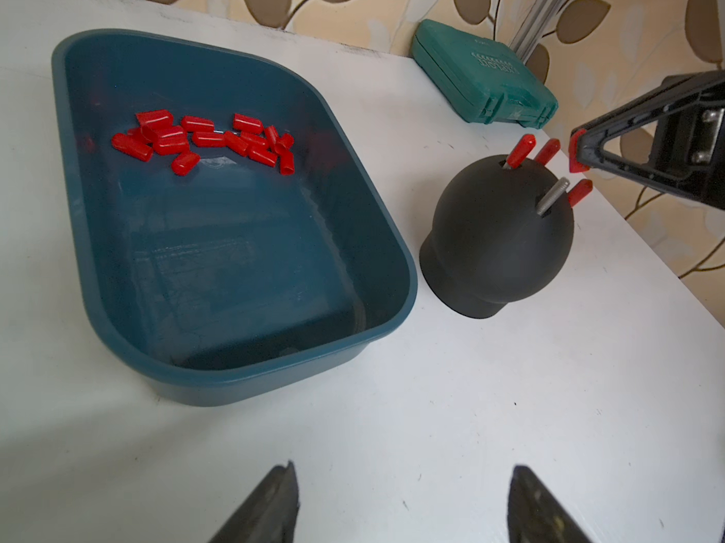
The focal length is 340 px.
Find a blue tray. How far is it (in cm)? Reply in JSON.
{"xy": [247, 270], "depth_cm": 24.5}
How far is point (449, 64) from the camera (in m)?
0.546
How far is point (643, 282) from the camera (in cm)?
51.4
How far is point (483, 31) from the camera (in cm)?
67.4
